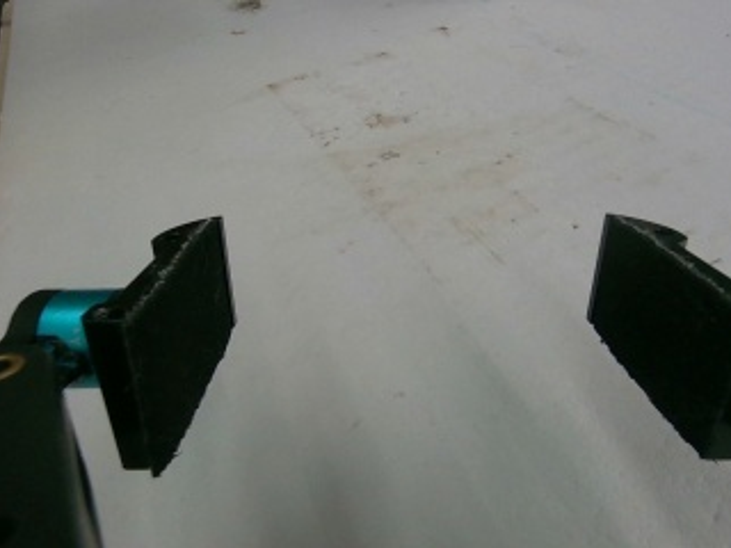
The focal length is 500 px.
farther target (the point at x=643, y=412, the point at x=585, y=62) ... point at x=585, y=62
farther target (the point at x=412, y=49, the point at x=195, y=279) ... point at x=412, y=49
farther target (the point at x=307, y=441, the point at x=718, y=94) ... point at x=718, y=94
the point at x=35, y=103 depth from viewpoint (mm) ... 284
